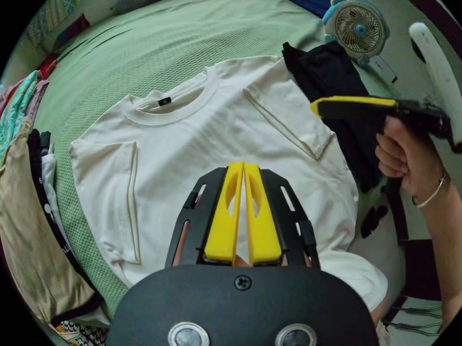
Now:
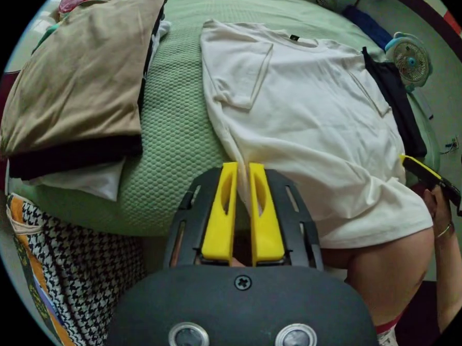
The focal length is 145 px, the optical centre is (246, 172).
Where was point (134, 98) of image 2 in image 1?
[74, 275]
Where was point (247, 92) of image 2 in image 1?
[129, 244]
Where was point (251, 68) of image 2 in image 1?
[120, 210]
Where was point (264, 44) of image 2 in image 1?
[126, 149]
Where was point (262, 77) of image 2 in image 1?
[134, 218]
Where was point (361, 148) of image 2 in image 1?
hidden
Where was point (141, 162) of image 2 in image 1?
[107, 304]
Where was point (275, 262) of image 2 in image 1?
on the gripper
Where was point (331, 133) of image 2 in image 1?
hidden
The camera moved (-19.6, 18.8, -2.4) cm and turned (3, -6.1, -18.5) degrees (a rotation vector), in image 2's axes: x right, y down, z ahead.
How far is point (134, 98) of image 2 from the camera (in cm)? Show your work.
In image 1: (74, 275)
Lens distortion: too large to triangulate
Depth ≈ 14.4 cm
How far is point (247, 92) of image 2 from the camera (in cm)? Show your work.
In image 1: (129, 244)
Lens distortion: too large to triangulate
Depth ≈ 20.9 cm
